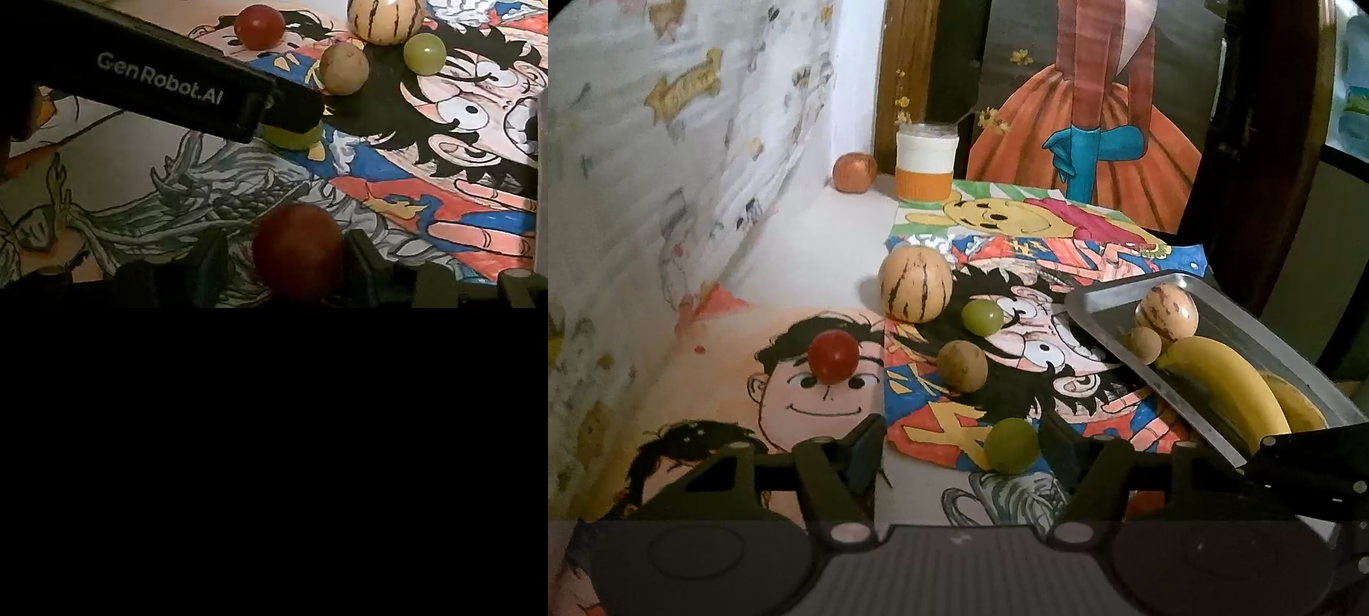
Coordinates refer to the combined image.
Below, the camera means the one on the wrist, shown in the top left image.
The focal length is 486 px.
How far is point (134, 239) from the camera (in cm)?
17.2
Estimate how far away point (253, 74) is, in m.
0.134
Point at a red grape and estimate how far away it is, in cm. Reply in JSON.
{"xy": [298, 250], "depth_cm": 13.1}
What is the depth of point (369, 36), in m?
0.305
